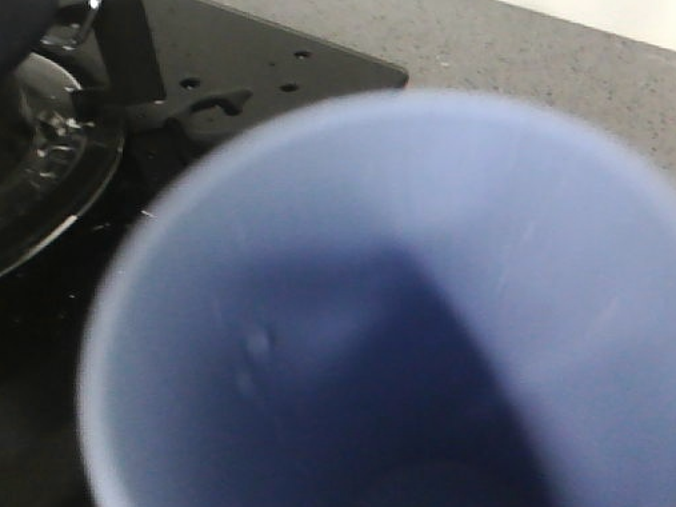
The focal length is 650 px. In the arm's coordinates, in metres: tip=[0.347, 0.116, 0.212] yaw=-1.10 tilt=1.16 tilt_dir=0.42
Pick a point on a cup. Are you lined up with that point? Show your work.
Cup: pixel (416, 316)
Going straight down, the gripper lands at: (413, 503)
Gap right in the image: about -0.003 m
Gap up in the image: about 0.013 m
Image right, in the arm's axes = (cos(yaw), sin(yaw)) = (cos(-1.10), sin(-1.10)) = (0.454, -0.891)
Image up, in the arm's axes = (-sin(yaw), cos(yaw)) = (0.891, 0.454)
Move = gap right * image right + gap up * image up = -0.003 * (0.454, -0.891) + 0.013 * (0.891, 0.454) = (0.010, 0.009) m
Goal = tip + move = (0.347, 0.116) + (0.010, 0.009) = (0.357, 0.125) m
Distance to move = sqrt(0.010^2 + 0.009^2) = 0.013 m
Lined up (within 0.02 m)? 0.013 < 0.02, so yes
